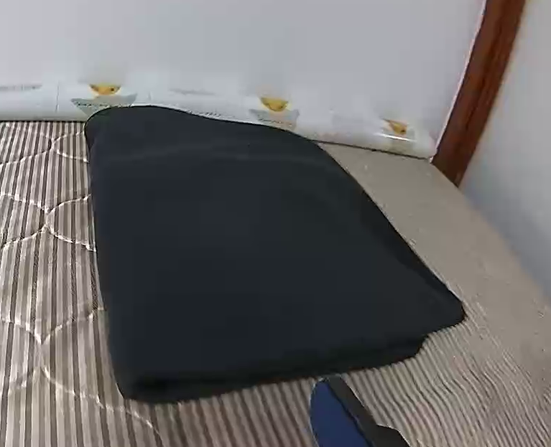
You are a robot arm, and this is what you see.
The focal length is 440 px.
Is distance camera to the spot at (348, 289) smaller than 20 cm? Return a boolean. false
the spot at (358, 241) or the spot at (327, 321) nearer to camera Should be the spot at (327, 321).
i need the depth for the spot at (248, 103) Estimated at 64 cm.
